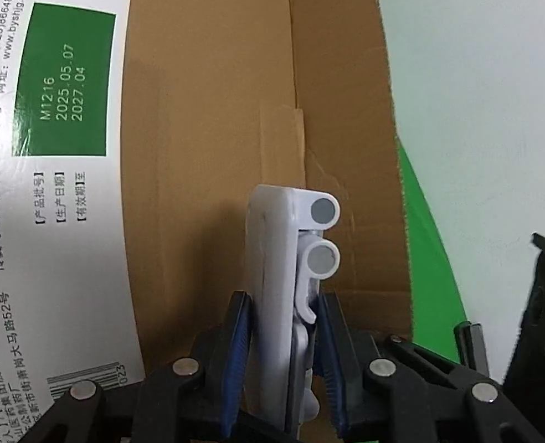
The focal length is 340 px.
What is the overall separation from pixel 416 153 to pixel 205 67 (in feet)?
1.621

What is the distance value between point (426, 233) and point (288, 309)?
1.429ft

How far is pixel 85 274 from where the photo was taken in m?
0.093

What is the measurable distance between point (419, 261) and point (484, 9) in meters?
0.474

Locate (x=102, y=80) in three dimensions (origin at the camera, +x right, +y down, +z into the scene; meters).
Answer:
(-0.056, -0.046, 0.096)

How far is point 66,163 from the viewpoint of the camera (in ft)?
0.292

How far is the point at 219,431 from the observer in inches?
2.67

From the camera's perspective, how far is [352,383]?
0.250 ft

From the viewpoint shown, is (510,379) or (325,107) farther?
(325,107)

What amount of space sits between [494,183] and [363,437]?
53.1 cm

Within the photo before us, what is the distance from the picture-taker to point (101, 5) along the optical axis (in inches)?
3.60

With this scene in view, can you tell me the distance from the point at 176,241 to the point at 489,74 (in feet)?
1.862

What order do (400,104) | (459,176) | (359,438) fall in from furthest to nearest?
(400,104), (459,176), (359,438)

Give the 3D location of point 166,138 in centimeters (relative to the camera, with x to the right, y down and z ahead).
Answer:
(-5.1, -4.0, 15.6)

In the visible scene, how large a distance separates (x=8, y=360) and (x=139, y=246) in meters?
0.080

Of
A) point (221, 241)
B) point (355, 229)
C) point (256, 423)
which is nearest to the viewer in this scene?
point (256, 423)

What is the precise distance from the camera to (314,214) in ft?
0.364

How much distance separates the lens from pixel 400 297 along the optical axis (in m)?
0.185

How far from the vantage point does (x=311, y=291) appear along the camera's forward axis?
0.114 m

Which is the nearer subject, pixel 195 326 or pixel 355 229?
pixel 195 326

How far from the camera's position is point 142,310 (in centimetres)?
14.2

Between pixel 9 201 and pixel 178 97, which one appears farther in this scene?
pixel 178 97

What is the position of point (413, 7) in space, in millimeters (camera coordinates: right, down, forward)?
(280, -430, 545)
